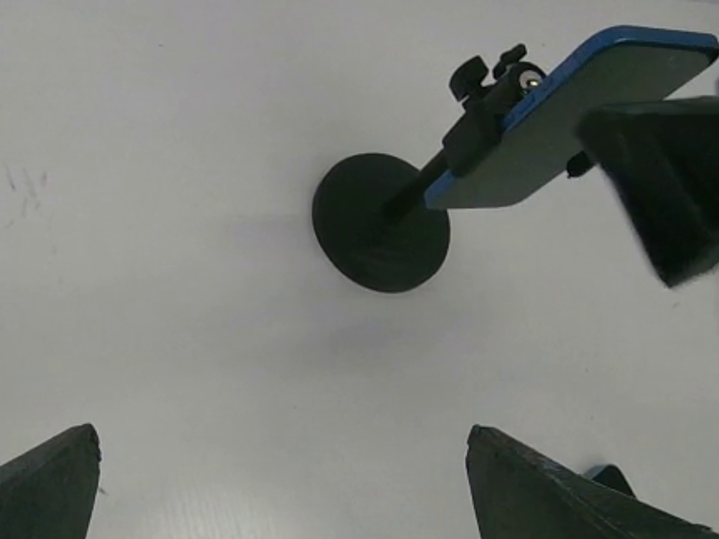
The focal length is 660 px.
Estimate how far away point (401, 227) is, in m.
0.488
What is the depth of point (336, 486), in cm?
43.7
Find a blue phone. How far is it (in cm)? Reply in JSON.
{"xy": [628, 64], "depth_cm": 26.8}
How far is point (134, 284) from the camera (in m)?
0.426
